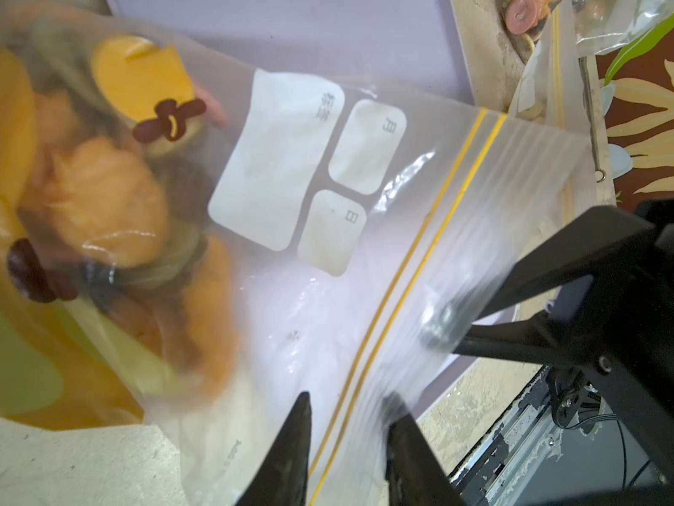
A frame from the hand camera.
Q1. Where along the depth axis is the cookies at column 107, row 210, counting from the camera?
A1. It's 0.091 m away.

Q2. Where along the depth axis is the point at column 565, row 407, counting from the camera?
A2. It's 0.357 m away.

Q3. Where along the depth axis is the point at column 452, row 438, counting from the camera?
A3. It's 0.267 m away.

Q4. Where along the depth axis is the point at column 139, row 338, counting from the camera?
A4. It's 0.107 m away.

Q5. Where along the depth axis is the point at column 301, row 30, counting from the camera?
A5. It's 0.194 m away.

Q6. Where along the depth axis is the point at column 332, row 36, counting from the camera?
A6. It's 0.206 m away.

